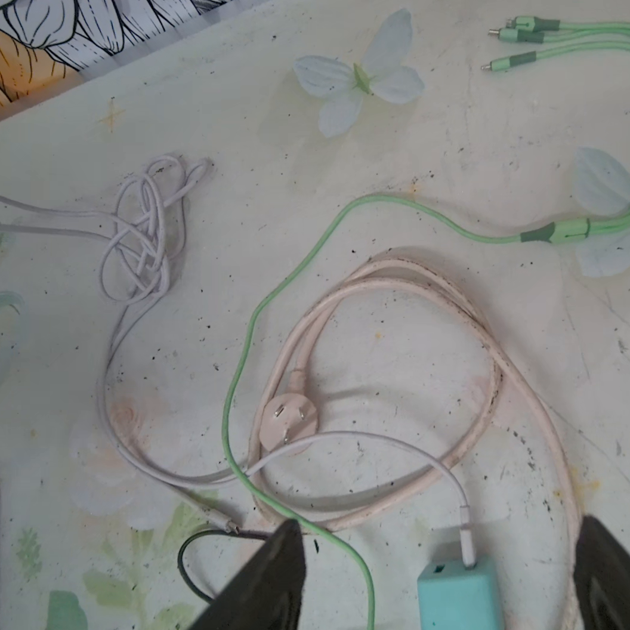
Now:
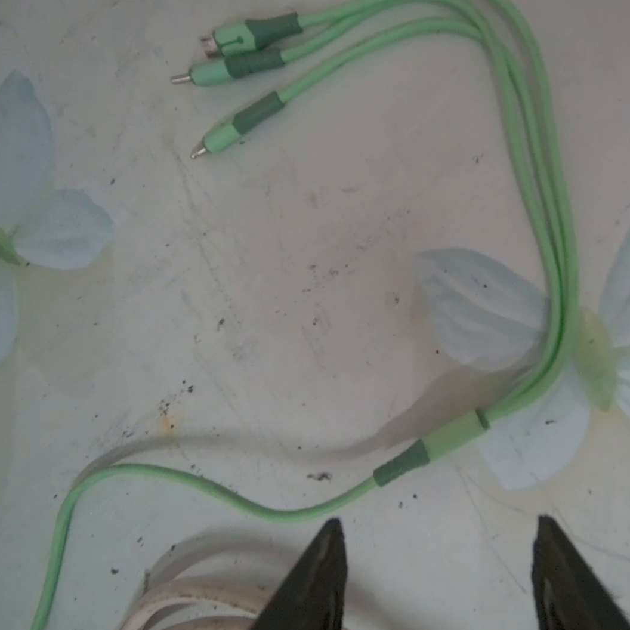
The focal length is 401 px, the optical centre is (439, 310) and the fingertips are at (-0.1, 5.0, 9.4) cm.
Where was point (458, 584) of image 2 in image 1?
[538, 314]
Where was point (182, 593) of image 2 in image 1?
[399, 258]
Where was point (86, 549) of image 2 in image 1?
[343, 236]
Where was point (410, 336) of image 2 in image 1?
[559, 185]
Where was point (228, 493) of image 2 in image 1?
[440, 222]
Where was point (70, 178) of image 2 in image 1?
[411, 62]
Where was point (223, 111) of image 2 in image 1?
[503, 54]
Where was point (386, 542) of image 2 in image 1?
[506, 281]
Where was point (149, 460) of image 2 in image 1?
[399, 200]
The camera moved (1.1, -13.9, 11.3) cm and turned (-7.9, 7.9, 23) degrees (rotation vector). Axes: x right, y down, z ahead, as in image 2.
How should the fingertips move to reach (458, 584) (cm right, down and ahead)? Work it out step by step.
In image 1: (538, 314)
Lens distortion: small
Without the rotation = (538, 314) rotated by (7.9, -7.9, -23) degrees = (466, 232)
Parallax in y = 232 - 584 = -352 px
Pixels from centre = 232 - 310 = -78 px
Depth = (focal length * move down - pixels from centre * move ahead) / parallax = (401 * (-13.9) - (-78) * 11.3) / (-352) = (-5573.9 - (-881.4)) / (-352) = -4692.5 / (-352) = 13.3 cm
Right of the camera: about 0.6 cm
Down from the camera: about 8.5 cm
From the fingertips = (right, down, depth) - fingertips = (0.6, 8.5, 13.3) - (-0.1, 5.0, 9.4) = (0.7, 3.5, 3.9) cm
If I closed now, would that point be between the fingertips? no
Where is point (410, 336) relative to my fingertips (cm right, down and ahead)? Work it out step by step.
In image 1: (559, 185)
Lens distortion: small
Without the rotation = (559, 185) rotated by (7.9, -7.9, -23) degrees = (437, 98)
Parallax in y = 98 - 336 = -238 px
Pixels from centre = 98 - 310 = -212 px
Depth = (focal length * move down - pixels from centre * move ahead) / parallax = (401 * (-13.9) - (-212) * 11.3) / (-238) = (-5573.9 - (-2395.6)) / (-238) = -3178.3 / (-238) = 13.4 cm
Right of the camera = (x - centre x) * depth / focal length = (410 - 439) * 13.4 / 401 = -1.0 cm
Down from the camera = (y - centre y) * depth / focal length = (336 - 310) * 13.4 / 401 = 0.9 cm
From the fingertips = (right, down, depth) - fingertips = (-1.0, 0.9, 13.4) - (-0.1, 5.0, 9.4) = (-0.9, -4.1, 4.0) cm
If I closed now, would that point be between the fingertips? no
